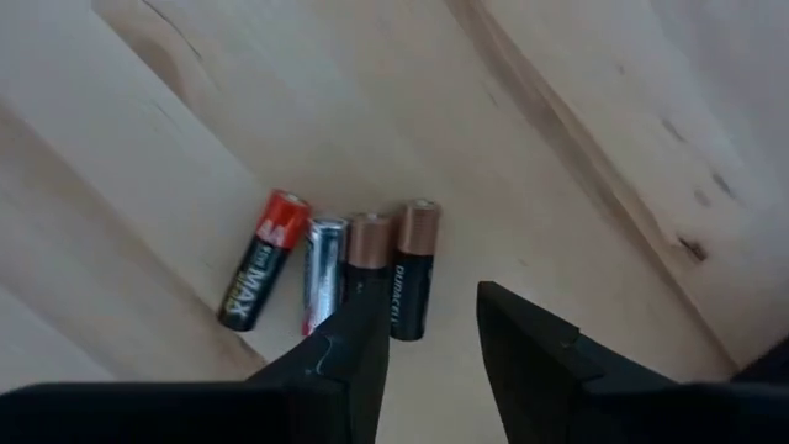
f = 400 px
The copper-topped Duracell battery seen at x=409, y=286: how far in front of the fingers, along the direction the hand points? Around 24 mm to go.
